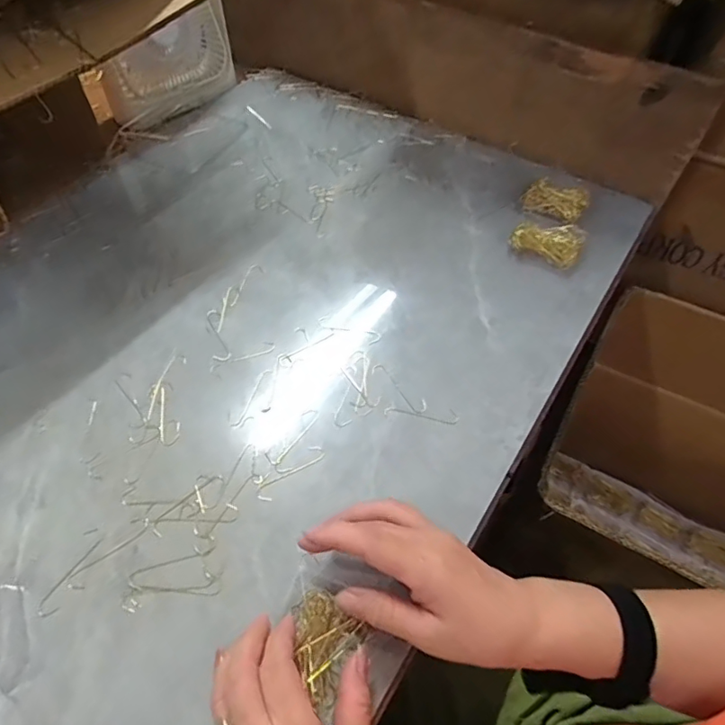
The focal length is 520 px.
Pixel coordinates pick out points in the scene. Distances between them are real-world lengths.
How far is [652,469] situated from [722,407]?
0.186 meters

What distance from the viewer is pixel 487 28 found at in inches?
24.27

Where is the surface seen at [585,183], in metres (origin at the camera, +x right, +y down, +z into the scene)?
(0.274, -0.220, 0.645)

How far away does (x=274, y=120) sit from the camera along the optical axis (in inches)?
29.31

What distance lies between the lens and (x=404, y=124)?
73.8 centimetres

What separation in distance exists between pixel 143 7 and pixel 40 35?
89mm

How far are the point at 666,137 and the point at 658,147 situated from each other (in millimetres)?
16

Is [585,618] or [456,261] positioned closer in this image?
[585,618]

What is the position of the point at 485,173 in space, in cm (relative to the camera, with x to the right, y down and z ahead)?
(16.0, -24.7, 68.2)

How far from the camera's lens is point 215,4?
74.1 centimetres

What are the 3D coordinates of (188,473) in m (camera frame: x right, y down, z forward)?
(-0.140, 0.089, 0.420)

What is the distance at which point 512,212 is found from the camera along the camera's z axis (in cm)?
62.4

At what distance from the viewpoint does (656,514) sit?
900mm

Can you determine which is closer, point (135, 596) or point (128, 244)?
point (135, 596)

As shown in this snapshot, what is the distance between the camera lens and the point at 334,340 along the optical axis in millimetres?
502

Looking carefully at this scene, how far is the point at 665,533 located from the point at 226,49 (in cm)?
104.2

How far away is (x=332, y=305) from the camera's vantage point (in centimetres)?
52.7

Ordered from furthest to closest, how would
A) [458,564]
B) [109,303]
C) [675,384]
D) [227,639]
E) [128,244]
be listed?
1. [675,384]
2. [128,244]
3. [109,303]
4. [227,639]
5. [458,564]

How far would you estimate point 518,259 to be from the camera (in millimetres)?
575

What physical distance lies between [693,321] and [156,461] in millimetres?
628

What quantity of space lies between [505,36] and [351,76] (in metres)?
0.263

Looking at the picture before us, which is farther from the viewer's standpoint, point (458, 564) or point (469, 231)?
point (469, 231)

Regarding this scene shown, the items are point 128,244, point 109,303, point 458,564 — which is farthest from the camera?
point 128,244
